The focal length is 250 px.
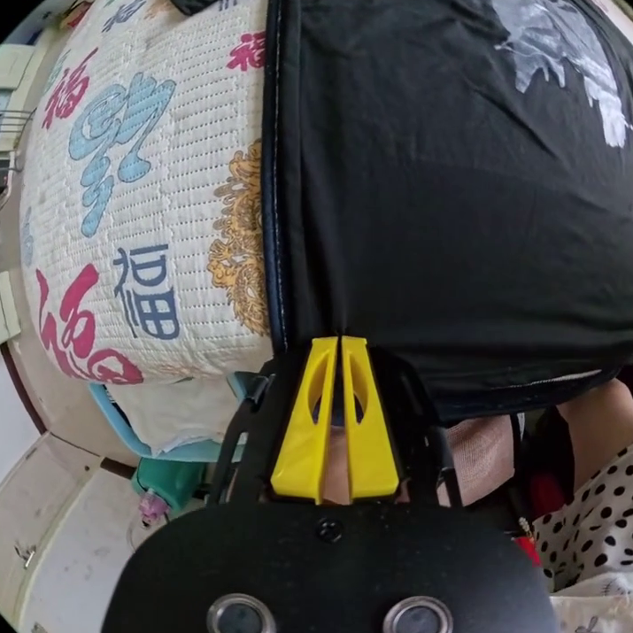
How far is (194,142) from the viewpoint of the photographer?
198 millimetres

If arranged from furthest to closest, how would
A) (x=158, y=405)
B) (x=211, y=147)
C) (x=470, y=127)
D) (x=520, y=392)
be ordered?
(x=158, y=405) > (x=520, y=392) > (x=211, y=147) > (x=470, y=127)

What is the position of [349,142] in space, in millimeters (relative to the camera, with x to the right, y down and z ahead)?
(24, -141, 176)

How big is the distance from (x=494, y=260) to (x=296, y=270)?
17.9 cm

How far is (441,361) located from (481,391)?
8.6 centimetres

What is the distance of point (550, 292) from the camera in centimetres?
18.7

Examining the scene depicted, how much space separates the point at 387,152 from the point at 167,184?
0.682 feet

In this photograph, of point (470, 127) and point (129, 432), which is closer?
point (470, 127)

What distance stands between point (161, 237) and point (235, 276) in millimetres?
93

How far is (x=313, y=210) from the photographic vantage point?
197 millimetres

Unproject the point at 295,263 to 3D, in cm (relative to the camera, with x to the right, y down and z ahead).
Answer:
(-1.8, -4.5, 21.2)

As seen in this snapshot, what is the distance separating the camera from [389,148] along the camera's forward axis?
0.173 meters

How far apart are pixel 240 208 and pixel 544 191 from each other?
0.287 metres

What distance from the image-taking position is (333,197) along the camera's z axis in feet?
0.631

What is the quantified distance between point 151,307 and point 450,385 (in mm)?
336

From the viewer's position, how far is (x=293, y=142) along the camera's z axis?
180 mm

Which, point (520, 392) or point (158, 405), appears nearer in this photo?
point (520, 392)

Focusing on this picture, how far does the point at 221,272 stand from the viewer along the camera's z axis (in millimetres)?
226

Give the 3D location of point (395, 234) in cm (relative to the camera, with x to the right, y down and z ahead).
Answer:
(6.4, -6.9, 19.5)

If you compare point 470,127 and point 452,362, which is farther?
point 452,362

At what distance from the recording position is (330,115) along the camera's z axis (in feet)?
0.555

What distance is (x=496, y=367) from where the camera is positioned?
0.757 feet

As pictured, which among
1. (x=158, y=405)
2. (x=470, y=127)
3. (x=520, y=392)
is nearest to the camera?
(x=470, y=127)
